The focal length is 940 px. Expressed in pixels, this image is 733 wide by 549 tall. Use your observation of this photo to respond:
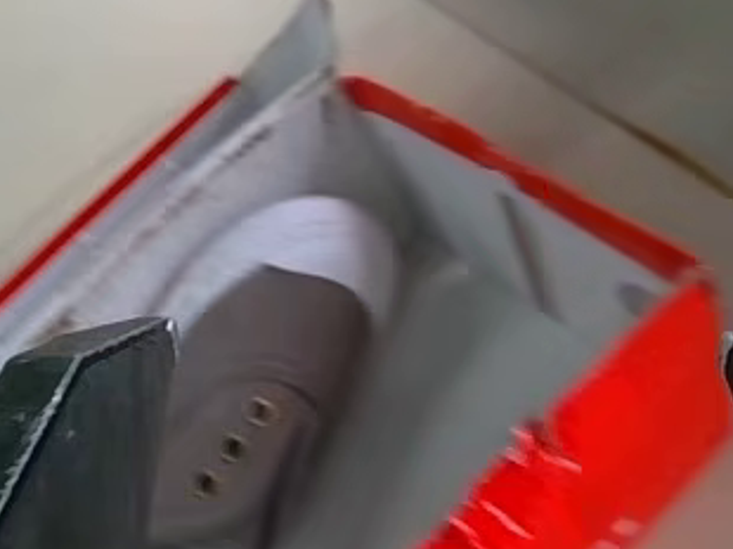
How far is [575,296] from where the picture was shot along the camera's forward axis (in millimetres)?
263

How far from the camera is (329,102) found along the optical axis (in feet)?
0.973

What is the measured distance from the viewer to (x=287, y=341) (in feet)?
0.894

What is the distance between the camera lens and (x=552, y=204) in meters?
0.242

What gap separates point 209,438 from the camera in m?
0.267

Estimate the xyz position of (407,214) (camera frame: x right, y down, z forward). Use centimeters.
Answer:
(1.5, -2.1, 32.6)

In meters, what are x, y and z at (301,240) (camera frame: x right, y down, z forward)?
(-0.019, -0.010, 0.276)

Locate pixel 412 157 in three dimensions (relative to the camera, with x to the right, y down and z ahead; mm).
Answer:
(15, -37, 297)

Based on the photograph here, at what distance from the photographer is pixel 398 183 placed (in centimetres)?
31.8

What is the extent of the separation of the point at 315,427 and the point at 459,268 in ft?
0.267

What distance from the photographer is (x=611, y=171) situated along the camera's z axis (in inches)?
13.00

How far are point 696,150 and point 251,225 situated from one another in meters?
0.155

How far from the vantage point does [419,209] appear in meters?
0.319

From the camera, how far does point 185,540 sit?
10.12 inches

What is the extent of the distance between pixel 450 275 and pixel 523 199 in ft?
0.240

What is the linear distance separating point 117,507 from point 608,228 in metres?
0.169
